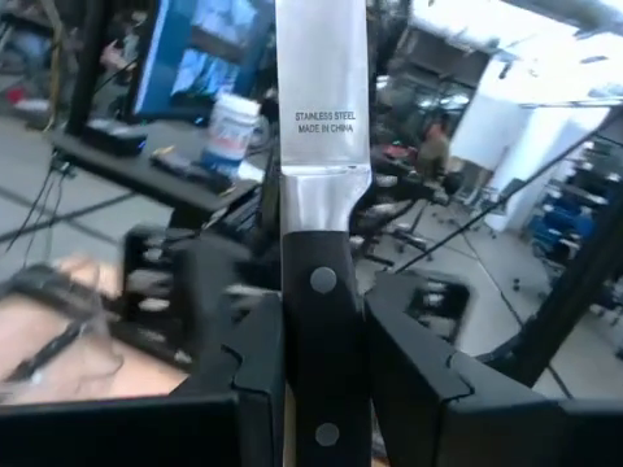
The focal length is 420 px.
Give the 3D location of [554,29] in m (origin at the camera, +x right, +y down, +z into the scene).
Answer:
(2.501, -2.109, 4.467)

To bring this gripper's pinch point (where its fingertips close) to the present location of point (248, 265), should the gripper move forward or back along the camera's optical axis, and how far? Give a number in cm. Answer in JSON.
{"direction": "forward", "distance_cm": 9.3}

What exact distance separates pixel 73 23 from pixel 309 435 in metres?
5.080

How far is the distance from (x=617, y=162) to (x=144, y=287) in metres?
5.979

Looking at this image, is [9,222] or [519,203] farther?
[519,203]

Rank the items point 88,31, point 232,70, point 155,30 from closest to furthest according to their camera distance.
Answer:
1. point 155,30
2. point 88,31
3. point 232,70

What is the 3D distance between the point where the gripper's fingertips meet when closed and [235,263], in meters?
0.102

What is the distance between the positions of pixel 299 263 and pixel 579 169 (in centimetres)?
603.6

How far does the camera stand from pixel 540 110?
499.1cm

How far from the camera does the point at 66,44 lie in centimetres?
407.5

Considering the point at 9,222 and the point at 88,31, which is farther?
the point at 9,222

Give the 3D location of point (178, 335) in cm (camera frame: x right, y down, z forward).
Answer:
(-6.4, 4.9, 19.6)

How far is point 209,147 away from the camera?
1077 mm

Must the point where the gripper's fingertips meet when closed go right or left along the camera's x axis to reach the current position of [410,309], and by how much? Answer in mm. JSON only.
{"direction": "right", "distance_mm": 45}

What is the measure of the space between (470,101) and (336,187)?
5.480 m

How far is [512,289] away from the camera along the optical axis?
441.5 cm

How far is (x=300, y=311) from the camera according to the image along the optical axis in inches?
3.70

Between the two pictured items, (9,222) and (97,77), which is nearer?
(97,77)

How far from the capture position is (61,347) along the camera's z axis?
0.568 m

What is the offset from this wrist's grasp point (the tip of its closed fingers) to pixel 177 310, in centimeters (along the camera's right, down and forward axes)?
(-6.9, 1.7, 8.9)

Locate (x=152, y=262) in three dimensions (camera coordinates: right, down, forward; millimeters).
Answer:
(-81, 15, 209)

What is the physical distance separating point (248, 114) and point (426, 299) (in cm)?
92.2

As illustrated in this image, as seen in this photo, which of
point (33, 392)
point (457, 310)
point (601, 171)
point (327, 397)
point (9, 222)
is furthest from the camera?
point (601, 171)

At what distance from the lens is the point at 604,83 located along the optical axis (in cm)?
476.1

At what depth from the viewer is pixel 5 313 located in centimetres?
58.9

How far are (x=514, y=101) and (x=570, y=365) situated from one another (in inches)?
119.49

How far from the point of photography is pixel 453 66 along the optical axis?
16.330ft
